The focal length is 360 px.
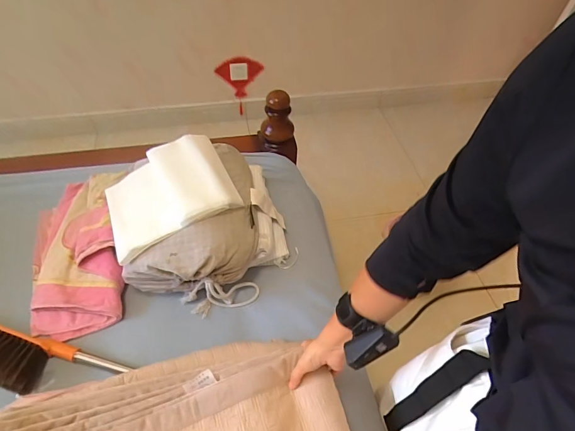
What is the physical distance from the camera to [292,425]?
56.7 centimetres

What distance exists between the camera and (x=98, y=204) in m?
0.860

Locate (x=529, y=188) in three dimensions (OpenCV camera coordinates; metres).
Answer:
(0.130, -0.015, 0.196)

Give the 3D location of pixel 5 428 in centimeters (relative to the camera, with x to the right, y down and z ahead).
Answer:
(-41.2, 31.1, 53.1)

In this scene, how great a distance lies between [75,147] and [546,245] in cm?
246.3

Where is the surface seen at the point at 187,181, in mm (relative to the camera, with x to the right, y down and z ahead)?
(-225, -76, 821)

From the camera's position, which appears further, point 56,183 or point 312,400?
point 56,183

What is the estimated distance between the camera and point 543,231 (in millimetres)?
186

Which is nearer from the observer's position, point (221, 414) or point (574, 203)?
point (574, 203)

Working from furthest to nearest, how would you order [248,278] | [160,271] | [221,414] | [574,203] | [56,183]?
[56,183] > [248,278] > [160,271] > [221,414] > [574,203]

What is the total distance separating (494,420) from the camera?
0.991ft

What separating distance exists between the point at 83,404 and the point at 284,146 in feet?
2.697

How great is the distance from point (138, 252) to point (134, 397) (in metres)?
0.259

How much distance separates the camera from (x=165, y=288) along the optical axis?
2.519ft

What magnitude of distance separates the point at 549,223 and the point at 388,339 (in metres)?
0.300

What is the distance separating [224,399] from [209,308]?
0.235m

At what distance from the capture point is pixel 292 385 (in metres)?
0.590

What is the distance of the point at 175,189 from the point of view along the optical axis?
0.825 metres

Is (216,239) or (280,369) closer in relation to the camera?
(280,369)

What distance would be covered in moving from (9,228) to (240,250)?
23.18 inches

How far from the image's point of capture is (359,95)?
7.070ft

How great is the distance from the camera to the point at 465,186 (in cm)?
28.2

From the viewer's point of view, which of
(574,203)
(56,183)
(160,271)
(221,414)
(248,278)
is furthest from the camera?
(56,183)
